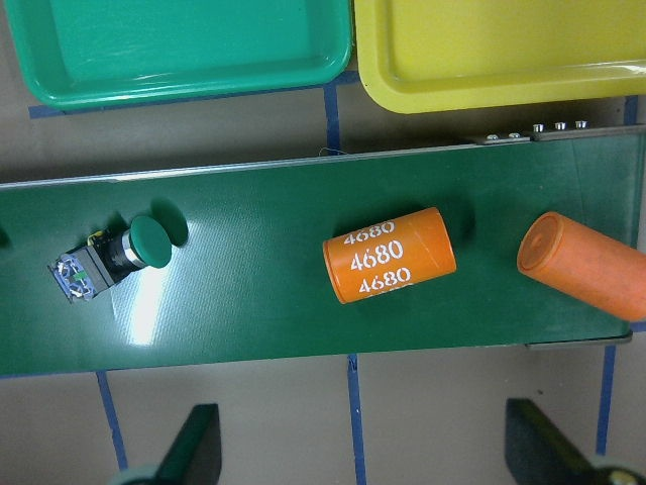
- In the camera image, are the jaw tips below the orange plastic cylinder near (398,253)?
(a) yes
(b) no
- (a) yes
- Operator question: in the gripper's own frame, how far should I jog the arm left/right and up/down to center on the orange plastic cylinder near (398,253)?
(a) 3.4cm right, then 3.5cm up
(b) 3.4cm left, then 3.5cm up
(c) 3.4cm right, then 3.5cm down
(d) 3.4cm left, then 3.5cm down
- (a) 3.4cm right, then 3.5cm up
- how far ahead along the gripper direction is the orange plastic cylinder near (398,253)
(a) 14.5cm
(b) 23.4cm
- (a) 14.5cm
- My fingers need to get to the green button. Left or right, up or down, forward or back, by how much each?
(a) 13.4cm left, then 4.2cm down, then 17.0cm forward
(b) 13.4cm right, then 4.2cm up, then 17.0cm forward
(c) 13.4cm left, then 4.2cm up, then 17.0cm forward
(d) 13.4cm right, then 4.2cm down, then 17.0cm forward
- (c) 13.4cm left, then 4.2cm up, then 17.0cm forward
